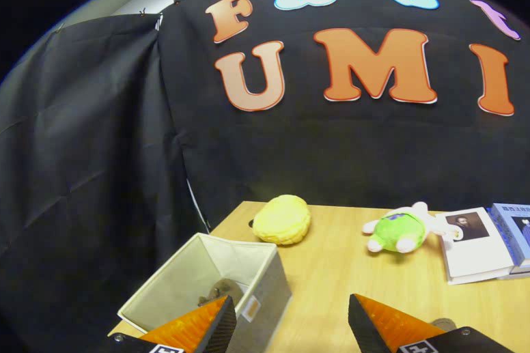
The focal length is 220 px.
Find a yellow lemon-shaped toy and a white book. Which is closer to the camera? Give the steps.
Yellow lemon-shaped toy: pixel (280, 226), depth ≈ 56.9 cm
White book: pixel (477, 255), depth ≈ 35.9 cm
Comparison: 35.9 < 56.9
Answer: white book
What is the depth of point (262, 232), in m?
0.58
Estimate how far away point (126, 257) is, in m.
0.73
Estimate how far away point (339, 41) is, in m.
0.49
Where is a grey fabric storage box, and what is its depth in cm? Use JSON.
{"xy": [213, 258], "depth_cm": 46.9}
